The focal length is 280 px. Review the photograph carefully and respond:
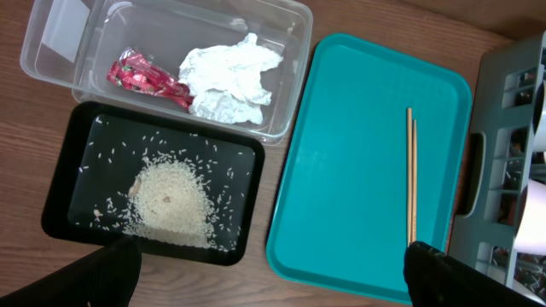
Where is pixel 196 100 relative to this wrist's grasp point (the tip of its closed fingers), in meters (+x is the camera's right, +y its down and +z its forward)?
(-0.106, -0.109, 0.290)

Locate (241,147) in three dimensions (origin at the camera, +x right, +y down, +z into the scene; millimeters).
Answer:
(-52, -12, 440)

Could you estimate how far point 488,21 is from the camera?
51.6 centimetres

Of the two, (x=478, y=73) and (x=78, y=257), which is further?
(x=478, y=73)

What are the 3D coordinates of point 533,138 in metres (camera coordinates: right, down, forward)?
(0.390, -0.024, 0.411)

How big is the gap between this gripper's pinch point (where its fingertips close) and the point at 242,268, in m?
0.371

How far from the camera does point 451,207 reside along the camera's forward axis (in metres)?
0.484

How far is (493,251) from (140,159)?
556 millimetres

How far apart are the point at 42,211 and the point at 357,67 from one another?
1.769ft

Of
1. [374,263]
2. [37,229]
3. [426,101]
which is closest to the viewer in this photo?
[37,229]

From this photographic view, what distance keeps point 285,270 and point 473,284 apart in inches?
15.89

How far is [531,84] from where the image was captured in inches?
16.87

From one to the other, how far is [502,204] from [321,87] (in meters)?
0.338

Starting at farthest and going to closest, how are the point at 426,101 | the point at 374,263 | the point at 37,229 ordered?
the point at 426,101 → the point at 374,263 → the point at 37,229

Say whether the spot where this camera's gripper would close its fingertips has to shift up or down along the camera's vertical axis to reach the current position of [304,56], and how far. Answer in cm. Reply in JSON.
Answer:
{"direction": "up", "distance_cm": 16.1}

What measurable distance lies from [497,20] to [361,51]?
0.270m

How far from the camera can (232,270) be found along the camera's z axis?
431 millimetres

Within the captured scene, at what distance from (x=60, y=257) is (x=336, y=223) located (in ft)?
1.362

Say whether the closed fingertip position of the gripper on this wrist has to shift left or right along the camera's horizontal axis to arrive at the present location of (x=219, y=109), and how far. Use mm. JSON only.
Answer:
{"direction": "left", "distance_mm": 79}

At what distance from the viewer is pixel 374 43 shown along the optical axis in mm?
478

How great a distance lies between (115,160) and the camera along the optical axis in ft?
1.342

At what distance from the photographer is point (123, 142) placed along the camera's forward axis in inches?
16.23

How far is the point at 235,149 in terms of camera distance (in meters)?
0.439

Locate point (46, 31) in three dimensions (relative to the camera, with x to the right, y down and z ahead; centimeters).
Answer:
(-27.0, -14.7, 32.5)

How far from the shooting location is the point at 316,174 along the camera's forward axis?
460mm

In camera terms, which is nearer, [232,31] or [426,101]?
[232,31]

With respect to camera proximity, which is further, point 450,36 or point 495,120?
point 450,36
